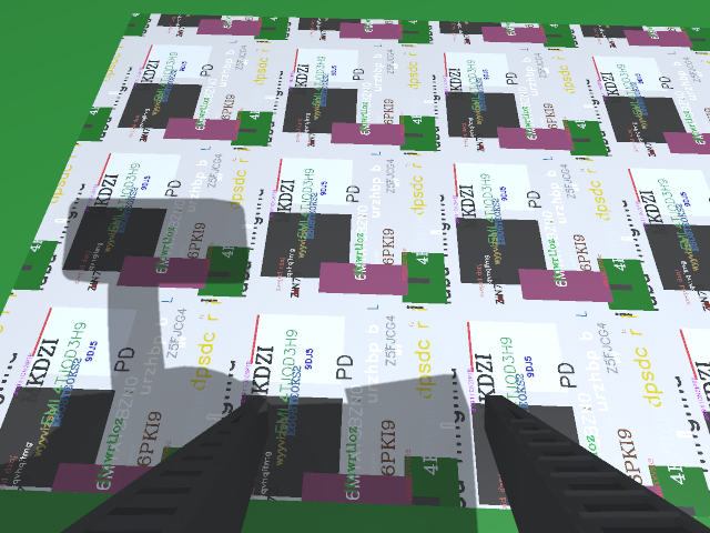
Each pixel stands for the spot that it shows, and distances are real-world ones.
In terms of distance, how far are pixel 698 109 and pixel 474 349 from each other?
0.150 m

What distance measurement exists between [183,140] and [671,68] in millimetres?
213

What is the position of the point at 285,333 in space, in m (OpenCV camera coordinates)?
(-0.022, 0.021, 0.157)

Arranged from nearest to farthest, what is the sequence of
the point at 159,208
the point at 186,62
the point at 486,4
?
the point at 159,208 < the point at 186,62 < the point at 486,4

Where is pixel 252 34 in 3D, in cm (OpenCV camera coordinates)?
(-4.8, -10.7, 23.4)

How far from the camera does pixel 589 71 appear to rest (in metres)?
0.222

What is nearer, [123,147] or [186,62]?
[123,147]

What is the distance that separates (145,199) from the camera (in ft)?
0.604

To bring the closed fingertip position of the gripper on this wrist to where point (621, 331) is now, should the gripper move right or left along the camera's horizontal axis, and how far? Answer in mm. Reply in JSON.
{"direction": "right", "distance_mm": 78}

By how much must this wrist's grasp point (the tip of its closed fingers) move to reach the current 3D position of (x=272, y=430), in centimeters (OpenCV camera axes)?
(-2.9, 0.8, 1.1)

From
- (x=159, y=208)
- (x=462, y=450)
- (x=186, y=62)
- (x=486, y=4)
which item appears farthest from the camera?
(x=486, y=4)

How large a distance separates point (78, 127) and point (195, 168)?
55 millimetres

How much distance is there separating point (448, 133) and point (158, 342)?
0.436ft

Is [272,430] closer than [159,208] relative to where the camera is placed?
Yes

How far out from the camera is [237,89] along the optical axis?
0.215 meters

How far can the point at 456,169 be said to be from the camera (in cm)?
19.2

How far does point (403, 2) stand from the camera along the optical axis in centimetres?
24.8

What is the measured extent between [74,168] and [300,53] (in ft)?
0.350

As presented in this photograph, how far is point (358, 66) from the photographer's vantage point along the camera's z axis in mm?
223

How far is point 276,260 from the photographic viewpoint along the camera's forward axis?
0.171 metres

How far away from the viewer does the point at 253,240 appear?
17.5cm

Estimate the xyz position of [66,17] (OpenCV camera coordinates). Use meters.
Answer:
(-0.138, -0.119, 0.241)

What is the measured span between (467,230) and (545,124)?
0.064 metres

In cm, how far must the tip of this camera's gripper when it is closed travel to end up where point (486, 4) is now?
21.2

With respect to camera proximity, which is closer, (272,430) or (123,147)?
(272,430)

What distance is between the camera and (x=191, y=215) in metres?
0.180
